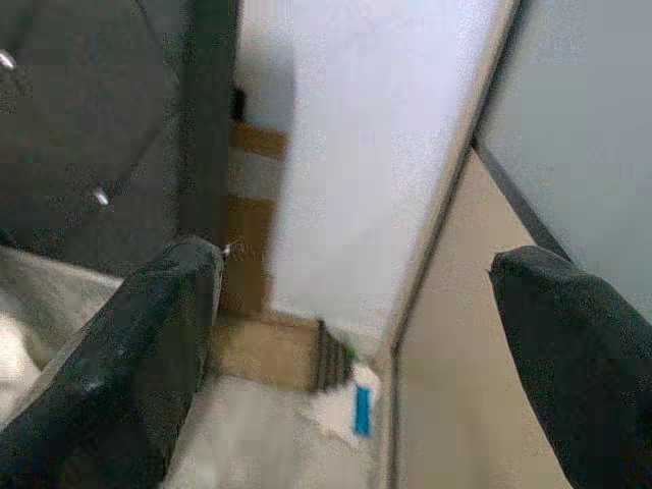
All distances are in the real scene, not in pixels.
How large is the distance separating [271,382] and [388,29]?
80.5 cm

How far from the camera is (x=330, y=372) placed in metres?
1.009

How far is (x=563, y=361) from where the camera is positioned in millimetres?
73

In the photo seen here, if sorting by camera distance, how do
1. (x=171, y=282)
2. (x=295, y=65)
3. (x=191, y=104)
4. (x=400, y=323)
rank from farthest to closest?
(x=400, y=323) → (x=295, y=65) → (x=191, y=104) → (x=171, y=282)

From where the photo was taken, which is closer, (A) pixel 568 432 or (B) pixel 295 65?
(A) pixel 568 432

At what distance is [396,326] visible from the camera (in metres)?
1.045

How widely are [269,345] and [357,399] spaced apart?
0.815ft

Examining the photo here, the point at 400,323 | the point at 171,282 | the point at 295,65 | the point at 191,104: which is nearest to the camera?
the point at 171,282

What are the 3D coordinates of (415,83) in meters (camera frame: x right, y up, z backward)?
(0.180, 0.321, -0.843)

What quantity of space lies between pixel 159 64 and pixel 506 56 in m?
0.601

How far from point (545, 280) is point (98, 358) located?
0.256 ft

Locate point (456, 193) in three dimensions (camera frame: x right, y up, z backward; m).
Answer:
(0.273, 0.099, -0.866)

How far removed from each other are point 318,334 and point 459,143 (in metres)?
0.579

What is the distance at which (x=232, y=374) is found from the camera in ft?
3.182

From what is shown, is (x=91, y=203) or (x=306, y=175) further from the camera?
(x=306, y=175)

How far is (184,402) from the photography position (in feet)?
0.255

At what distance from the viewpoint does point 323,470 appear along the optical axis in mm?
843

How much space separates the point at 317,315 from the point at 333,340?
0.094m

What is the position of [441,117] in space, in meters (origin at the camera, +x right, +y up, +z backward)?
(0.240, 0.257, -0.865)

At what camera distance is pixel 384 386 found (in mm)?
986

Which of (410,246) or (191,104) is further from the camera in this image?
(410,246)

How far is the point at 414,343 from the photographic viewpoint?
0.887 metres

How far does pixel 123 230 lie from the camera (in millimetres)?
683
